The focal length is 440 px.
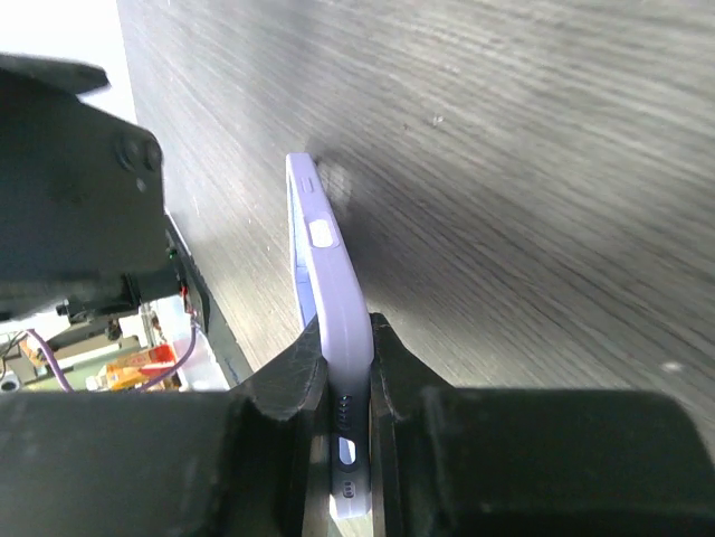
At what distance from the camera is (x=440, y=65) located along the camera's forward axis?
0.133 metres

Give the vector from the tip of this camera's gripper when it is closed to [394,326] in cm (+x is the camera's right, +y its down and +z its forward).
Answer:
(1.8, 0.7, 4.2)

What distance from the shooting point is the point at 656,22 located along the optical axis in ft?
0.273

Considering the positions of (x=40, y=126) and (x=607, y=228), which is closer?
(x=607, y=228)

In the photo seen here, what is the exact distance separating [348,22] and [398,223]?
0.079m

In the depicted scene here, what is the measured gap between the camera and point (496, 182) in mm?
125

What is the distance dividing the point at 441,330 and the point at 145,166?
0.510ft

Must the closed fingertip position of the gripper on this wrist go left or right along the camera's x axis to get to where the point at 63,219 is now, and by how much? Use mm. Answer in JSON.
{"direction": "left", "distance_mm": 108}

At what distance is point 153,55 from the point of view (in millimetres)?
465

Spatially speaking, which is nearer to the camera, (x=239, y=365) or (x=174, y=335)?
(x=239, y=365)

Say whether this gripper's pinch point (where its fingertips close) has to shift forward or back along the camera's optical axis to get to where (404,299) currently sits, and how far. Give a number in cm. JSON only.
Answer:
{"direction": "forward", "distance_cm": 3.0}

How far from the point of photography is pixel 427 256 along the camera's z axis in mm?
161

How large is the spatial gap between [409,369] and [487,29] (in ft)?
0.299

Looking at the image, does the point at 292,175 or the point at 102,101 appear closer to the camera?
the point at 292,175

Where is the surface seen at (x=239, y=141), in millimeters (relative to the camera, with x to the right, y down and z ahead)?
(-83, -87, 302)

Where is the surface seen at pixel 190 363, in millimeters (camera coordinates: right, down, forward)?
(-316, 178, 817)

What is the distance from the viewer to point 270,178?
0.888ft

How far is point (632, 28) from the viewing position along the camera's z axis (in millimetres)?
87

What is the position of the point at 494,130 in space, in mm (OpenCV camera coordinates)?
(38, -38, 122)

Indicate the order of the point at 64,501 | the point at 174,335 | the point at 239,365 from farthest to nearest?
the point at 174,335, the point at 239,365, the point at 64,501

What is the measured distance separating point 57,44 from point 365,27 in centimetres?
67.9

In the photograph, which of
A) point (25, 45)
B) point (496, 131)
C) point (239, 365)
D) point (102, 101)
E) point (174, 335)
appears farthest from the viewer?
point (174, 335)

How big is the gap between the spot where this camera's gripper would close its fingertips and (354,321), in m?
0.050

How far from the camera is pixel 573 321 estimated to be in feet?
0.380

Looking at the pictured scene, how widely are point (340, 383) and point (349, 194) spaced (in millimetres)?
115

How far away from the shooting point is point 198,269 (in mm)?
541

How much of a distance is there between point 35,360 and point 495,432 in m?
1.191
